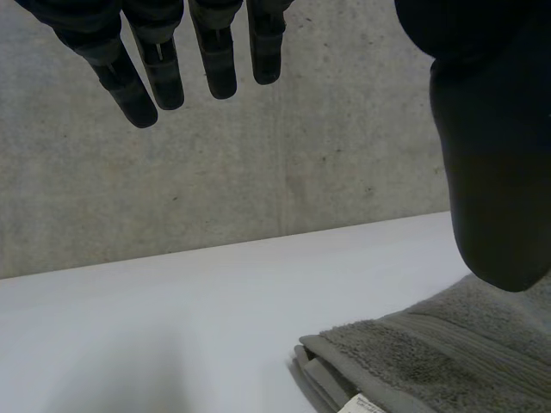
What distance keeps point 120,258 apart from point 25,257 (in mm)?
142

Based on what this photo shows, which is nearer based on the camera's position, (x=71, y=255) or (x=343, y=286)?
(x=343, y=286)

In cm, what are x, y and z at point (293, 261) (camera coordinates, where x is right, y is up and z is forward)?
(2.7, -8.4, 53.7)

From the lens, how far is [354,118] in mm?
727

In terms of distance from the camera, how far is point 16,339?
35.0cm

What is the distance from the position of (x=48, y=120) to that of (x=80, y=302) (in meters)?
0.300

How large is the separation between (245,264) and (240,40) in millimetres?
408

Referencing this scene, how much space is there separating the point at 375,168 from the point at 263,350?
0.564 metres

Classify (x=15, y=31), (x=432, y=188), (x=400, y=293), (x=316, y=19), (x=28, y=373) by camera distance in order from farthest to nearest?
(x=432, y=188) → (x=316, y=19) → (x=15, y=31) → (x=400, y=293) → (x=28, y=373)

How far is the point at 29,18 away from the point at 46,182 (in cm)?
24.8

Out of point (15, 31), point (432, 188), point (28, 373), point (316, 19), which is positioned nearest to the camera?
point (28, 373)

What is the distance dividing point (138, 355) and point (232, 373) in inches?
3.80

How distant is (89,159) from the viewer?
559 mm

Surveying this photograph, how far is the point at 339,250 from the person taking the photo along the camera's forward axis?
0.578 meters

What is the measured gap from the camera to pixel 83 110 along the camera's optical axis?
0.547m

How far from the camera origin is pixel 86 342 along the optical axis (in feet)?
1.105

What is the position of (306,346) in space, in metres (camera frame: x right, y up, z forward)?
(0.024, -0.107, 0.262)

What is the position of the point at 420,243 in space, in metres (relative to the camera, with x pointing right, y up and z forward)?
(0.251, -0.059, 0.587)

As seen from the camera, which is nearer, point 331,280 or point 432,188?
point 331,280

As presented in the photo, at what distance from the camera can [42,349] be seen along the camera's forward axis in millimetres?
328

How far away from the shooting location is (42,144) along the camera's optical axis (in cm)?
53.3

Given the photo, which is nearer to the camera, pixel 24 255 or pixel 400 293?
pixel 400 293

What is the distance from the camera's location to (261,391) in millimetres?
252
